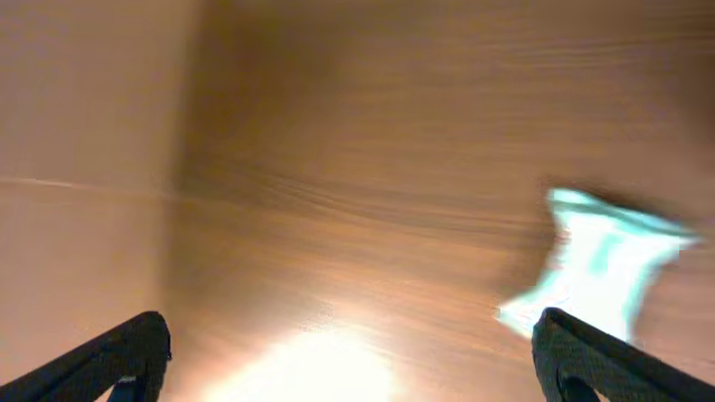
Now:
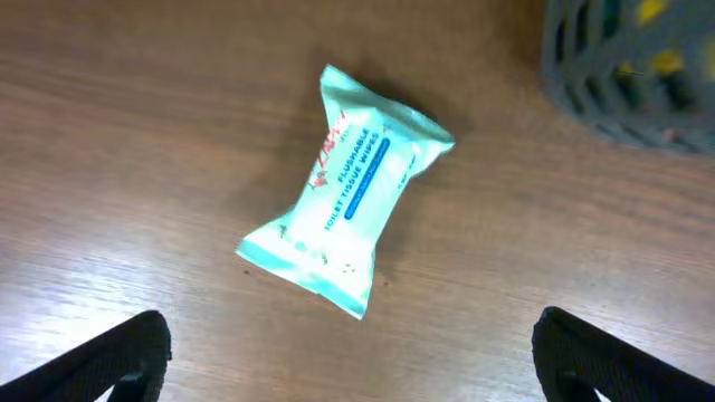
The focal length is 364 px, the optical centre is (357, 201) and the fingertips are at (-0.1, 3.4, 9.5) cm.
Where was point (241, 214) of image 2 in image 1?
[493, 291]
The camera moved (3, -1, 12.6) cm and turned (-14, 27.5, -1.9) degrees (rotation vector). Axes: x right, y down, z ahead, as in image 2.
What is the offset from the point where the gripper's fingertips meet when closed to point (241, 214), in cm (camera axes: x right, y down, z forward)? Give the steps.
In image 1: (493, 291)
Lens distortion: small
Without the rotation = (493, 291) rotated by (14, -27.5, 1.9) degrees = (309, 198)
Shift in x = 309 − 241 = 68 px
Pixels from centre = 309 − 357 = -48 px
Depth = (focal length × move right − pixels from centre × move ahead) ÷ shift = (364 × 3 − (-48) × 12.6) ÷ 68 = (1092 − (-604.8)) ÷ 68 = 1696.8 ÷ 68 = 25.0 cm
Right of the camera = (x − centre x) × depth ÷ focal length = (241 − 357) × 25.0 ÷ 364 = -8.0 cm
Down from the camera = (y − centre y) × depth ÷ focal length = (214 − 201) × 25.0 ÷ 364 = 0.9 cm
Offset = (right, down, depth) − fingertips = (-8.0, 0.9, 25.0) − (-0.1, 3.4, 9.5) = (-7.9, -2.5, 15.5) cm
Is that point where the fingertips would close? no
